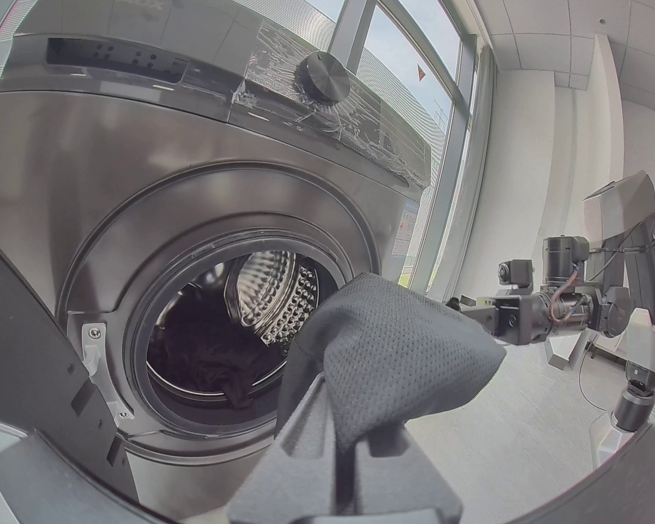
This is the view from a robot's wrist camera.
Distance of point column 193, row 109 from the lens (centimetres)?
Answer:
13.6 cm
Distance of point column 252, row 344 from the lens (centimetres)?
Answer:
48.0 cm
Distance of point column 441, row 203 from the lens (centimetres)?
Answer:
185.2 cm
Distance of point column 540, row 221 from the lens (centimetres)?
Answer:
157.9 cm
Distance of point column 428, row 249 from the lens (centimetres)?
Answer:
194.6 cm
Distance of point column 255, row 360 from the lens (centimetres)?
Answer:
43.7 cm
